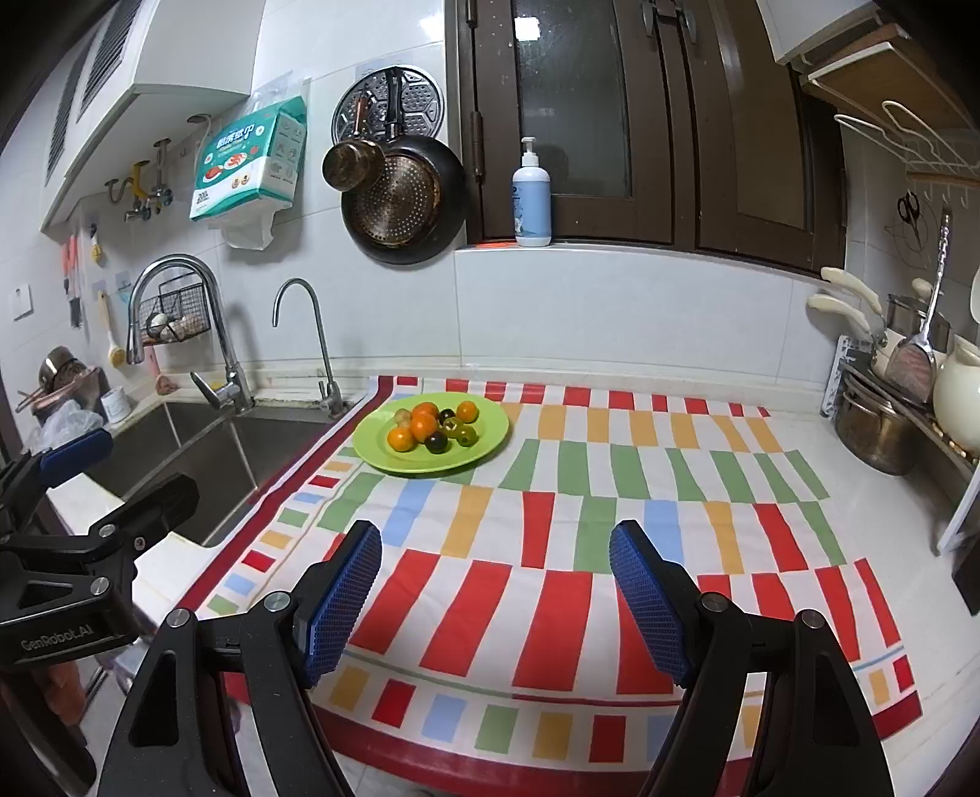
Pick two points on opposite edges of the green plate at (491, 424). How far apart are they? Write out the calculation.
Physical span ≈ 21.8 cm
Edges: (353, 445), (508, 419)
Span in the image = √((508 − 353)² + (445 − 419)²) = 157 px
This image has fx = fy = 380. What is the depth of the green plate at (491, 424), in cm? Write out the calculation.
Distance from the camera = focal length × physical span ÷ span in the image = 380 × 21.8 ÷ 157 = 52.8 cm
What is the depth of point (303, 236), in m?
0.589
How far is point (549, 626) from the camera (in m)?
0.264
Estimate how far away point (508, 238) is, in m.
0.601
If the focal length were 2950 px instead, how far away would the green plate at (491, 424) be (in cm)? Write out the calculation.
Distance from the camera = focal length × physical span ÷ span in the image = 2950 × 21.8 ÷ 157 = 409.6 cm
